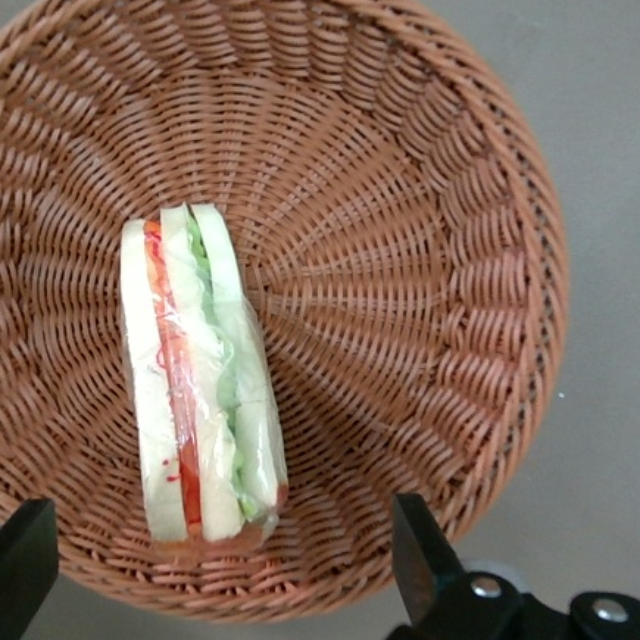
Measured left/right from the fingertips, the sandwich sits 12 millimetres to the left.
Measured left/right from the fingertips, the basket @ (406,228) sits 82 millimetres to the right.
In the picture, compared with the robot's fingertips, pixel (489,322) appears higher.
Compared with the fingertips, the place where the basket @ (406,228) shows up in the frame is higher.
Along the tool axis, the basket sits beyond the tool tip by 124 millimetres.
